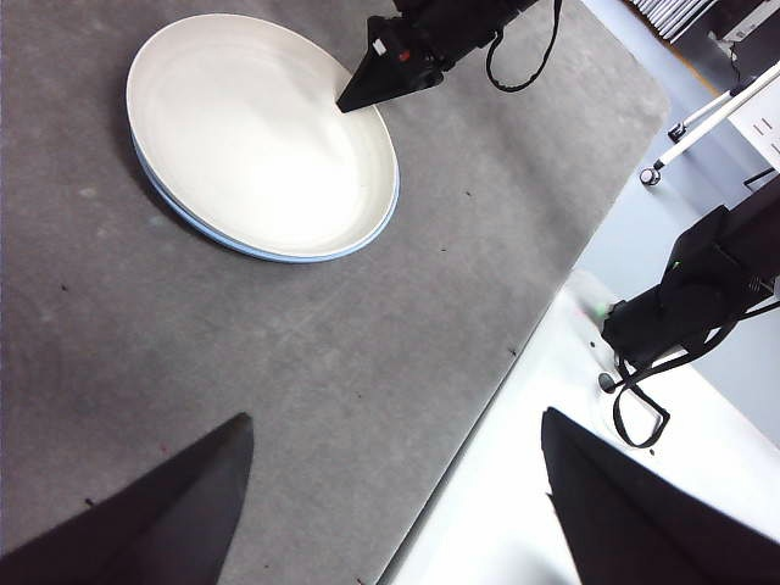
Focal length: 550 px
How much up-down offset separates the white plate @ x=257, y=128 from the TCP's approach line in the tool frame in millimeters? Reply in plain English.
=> 40 mm up relative to the gripper axis.
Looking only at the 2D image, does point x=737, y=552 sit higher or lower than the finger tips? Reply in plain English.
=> Point x=737, y=552 is lower in the 2D image.
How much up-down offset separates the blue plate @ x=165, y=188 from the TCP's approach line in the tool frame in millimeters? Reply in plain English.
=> 9 mm up relative to the gripper axis.
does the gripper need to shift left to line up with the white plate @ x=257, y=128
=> yes
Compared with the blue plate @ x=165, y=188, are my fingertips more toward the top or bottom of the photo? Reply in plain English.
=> The fingertips are nearer the bottom of the photo than the blue plate @ x=165, y=188.
